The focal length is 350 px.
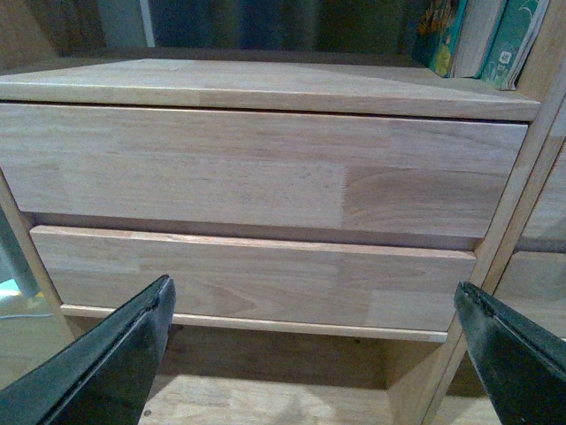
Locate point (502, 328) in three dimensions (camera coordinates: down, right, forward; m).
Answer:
(0.026, 0.052, 0.082)

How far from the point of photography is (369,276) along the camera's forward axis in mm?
440

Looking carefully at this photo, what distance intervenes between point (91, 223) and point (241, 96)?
0.862 ft

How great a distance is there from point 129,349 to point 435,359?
55.9 centimetres

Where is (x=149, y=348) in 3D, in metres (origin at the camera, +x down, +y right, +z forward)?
(0.032, -0.032, 0.086)

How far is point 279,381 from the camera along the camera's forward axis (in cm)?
78.1

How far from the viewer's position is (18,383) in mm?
61

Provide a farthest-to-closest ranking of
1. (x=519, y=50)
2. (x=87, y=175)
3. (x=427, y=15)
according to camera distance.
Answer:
(x=427, y=15) > (x=87, y=175) > (x=519, y=50)

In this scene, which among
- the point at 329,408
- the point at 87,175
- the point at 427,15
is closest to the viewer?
the point at 87,175

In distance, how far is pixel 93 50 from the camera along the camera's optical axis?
0.56 m

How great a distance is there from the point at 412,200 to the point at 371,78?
5.74 inches

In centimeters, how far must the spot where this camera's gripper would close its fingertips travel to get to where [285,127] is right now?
26.7

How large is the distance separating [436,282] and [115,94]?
0.42 m

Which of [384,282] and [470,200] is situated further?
[384,282]

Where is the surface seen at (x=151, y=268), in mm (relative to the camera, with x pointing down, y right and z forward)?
(68, -172, 463)

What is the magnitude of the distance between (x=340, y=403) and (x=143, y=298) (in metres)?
0.77

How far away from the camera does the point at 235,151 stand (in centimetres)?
36.4

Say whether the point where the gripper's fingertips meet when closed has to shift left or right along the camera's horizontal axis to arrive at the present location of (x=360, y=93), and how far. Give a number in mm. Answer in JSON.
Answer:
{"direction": "right", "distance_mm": 65}

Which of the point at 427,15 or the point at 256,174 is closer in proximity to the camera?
the point at 256,174

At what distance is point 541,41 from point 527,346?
1.185 feet

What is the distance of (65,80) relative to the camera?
0.36m

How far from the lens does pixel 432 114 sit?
330mm

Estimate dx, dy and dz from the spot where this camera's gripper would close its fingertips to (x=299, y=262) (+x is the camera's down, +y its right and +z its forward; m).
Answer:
(0.034, 0.012, 0.335)

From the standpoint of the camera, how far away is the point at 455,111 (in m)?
0.33

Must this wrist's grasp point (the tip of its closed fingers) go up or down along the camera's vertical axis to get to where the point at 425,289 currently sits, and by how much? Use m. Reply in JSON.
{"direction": "down", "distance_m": 0.071}

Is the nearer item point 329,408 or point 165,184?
point 165,184

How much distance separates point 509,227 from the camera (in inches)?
15.29
